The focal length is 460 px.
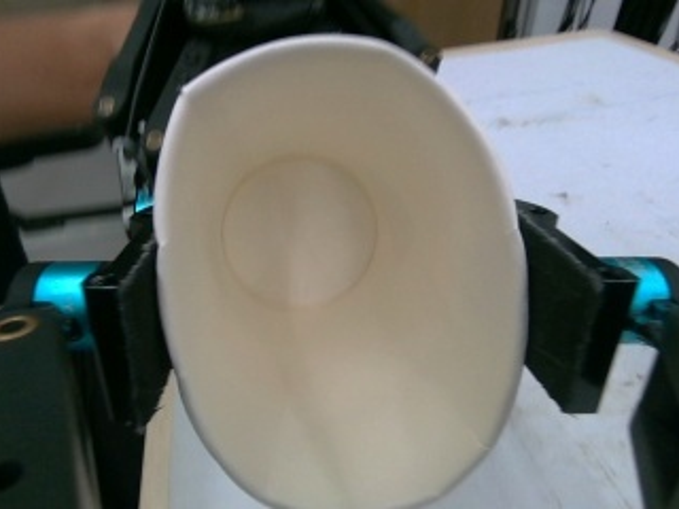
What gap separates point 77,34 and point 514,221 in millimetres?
263

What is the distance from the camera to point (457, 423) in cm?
10.0

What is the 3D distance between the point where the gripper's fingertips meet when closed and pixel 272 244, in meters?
0.044

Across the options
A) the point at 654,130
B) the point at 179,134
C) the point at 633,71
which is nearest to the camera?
the point at 179,134

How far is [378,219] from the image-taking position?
5.72 inches

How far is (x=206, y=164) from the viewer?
100 millimetres

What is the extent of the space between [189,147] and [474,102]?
1.351ft

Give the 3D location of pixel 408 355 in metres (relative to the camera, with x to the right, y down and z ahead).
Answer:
(0.018, 0.026, 0.122)

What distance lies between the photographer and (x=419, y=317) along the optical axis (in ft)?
0.415

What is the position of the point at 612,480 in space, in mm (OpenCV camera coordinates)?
(100, 83, 178)

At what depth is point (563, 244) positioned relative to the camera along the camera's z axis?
0.090m

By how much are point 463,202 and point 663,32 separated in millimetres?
1430

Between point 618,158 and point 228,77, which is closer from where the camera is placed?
point 228,77

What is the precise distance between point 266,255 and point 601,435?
152mm

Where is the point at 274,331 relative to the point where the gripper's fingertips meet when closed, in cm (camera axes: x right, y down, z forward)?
(-1.9, 1.7, 2.7)

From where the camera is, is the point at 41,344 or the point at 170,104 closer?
the point at 41,344

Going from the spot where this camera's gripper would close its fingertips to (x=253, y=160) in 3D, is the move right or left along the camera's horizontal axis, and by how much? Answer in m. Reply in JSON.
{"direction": "left", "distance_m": 0.024}

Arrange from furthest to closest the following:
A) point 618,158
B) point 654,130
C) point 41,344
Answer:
point 654,130 > point 618,158 > point 41,344

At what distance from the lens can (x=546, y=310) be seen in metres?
0.092

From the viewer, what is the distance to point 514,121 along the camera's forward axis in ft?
1.360

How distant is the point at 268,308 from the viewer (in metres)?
0.150

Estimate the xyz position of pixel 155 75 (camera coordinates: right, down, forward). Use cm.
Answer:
(-6.0, -5.9, 14.6)

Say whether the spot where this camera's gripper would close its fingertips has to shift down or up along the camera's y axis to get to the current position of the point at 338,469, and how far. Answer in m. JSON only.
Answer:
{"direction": "down", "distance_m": 0.038}

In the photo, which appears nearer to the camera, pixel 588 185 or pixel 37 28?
pixel 37 28

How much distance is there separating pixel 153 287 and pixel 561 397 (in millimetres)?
79

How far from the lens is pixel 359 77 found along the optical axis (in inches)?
3.77

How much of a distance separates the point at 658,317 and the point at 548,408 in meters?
0.136
